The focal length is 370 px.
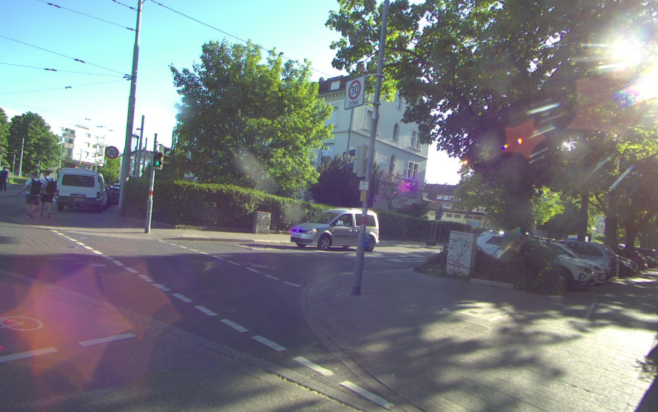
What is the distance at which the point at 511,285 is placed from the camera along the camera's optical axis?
10.1 meters

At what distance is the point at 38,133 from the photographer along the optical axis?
252 feet

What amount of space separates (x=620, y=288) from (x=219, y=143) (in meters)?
19.4

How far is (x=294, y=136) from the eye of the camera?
2019 cm

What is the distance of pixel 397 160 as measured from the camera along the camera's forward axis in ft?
134

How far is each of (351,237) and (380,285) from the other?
723cm

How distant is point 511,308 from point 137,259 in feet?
26.8

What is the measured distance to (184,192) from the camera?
15643 millimetres

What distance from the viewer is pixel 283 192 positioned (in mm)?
21590

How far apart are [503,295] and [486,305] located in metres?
1.97

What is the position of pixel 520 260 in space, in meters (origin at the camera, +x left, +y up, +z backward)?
(-5.59, -1.53, -10.54)

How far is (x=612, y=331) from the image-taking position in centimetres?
656

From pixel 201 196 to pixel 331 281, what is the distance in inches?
377

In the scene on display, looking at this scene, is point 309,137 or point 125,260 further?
point 309,137

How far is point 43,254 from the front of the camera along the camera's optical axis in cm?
763

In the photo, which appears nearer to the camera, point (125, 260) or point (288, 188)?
point (125, 260)

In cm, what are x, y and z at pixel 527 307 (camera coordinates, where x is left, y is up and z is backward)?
(-436, -214, -795)

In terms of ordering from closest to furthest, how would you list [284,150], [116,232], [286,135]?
[116,232] → [284,150] → [286,135]

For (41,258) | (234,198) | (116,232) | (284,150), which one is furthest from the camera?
(284,150)

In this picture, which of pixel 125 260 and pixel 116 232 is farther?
pixel 116 232

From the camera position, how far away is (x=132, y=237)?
12.8 meters

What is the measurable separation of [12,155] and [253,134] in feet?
251

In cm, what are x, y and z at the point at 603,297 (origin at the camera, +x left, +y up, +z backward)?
(-831, -267, -1089)
